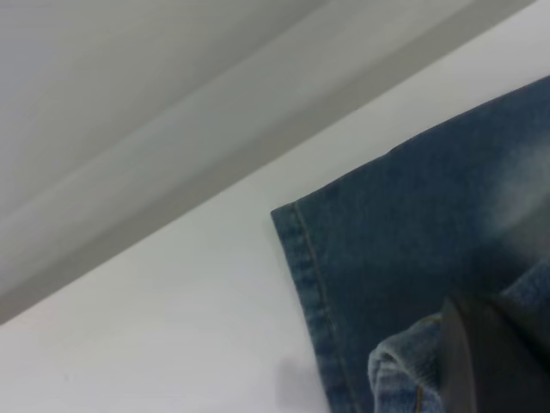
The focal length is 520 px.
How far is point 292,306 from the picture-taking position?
1.077ft

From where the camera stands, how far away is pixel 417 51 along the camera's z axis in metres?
0.370

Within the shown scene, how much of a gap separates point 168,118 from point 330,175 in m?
0.118

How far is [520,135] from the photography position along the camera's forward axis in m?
0.317

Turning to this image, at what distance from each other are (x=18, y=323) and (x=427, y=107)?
1.036ft

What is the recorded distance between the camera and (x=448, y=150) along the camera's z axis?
326mm

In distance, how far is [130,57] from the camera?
1.082ft

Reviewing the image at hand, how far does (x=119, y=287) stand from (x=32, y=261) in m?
0.096

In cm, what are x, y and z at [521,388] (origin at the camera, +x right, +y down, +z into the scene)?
(4.0, 2.9, 8.7)

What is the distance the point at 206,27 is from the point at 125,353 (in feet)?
0.712

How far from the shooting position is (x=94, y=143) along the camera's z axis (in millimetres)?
359

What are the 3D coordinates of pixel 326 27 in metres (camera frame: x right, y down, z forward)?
(0.031, -0.126, 0.360)

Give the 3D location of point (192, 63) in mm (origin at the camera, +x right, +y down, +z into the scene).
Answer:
(-58, -97, 344)

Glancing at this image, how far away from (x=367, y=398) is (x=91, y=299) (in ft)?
0.641

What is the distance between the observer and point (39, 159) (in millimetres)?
354

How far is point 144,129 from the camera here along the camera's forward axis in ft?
1.183

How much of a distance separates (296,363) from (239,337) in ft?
0.134

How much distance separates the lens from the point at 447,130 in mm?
330
